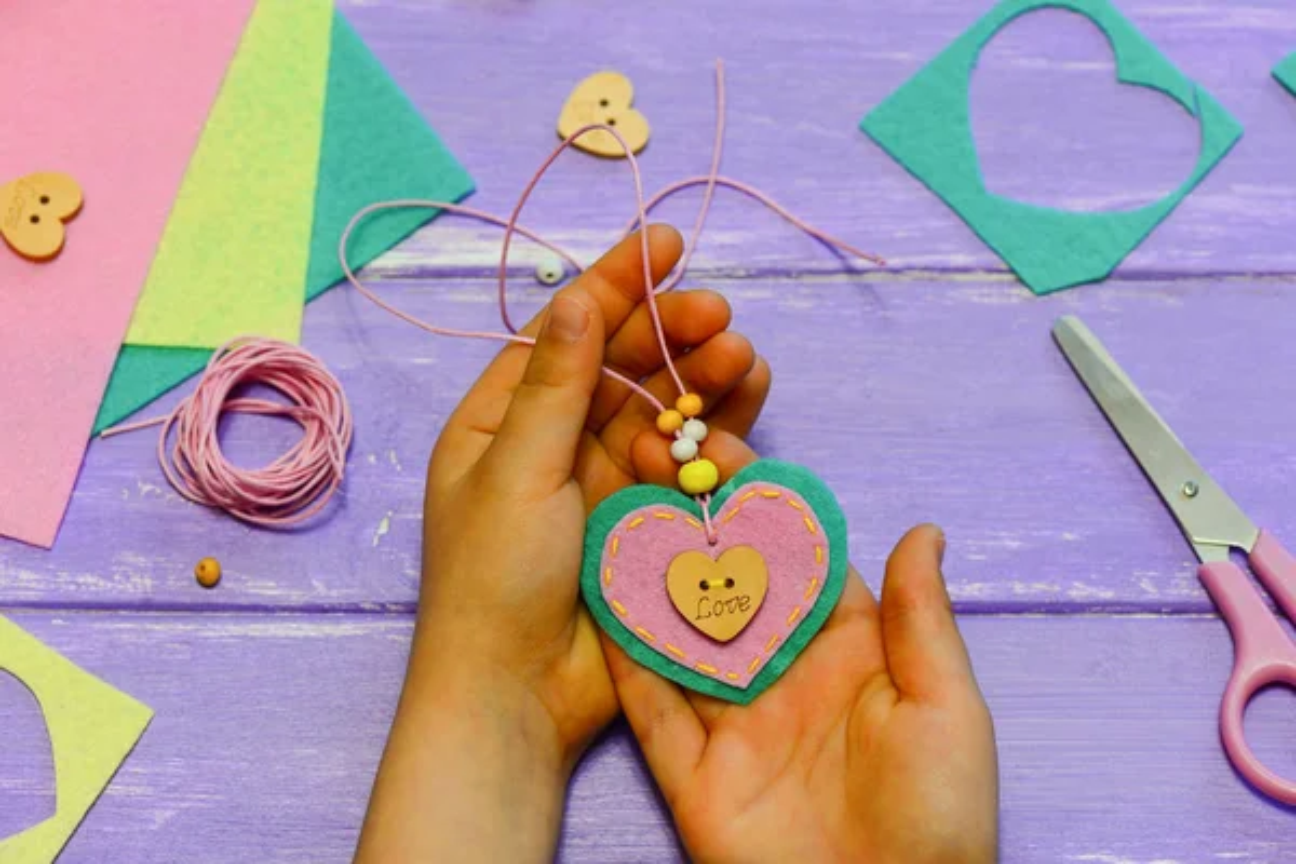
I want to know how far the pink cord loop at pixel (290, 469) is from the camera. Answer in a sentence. It's about 50.0 cm away.
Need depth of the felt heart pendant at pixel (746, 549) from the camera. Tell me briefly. About 46.3 cm from the camera.
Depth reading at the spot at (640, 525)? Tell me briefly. 46.4 cm from the camera.
